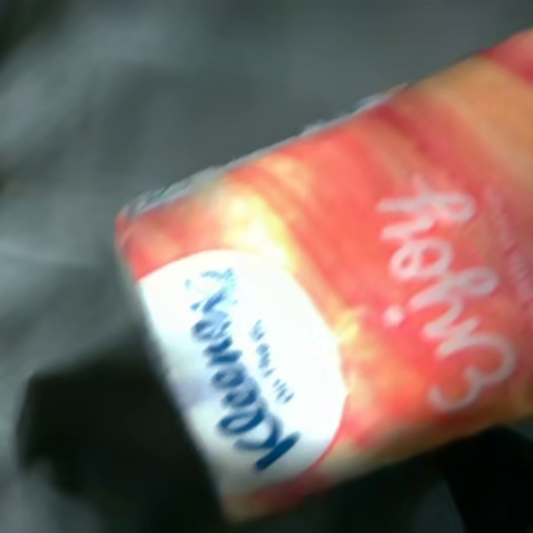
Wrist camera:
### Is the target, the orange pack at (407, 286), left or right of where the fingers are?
right

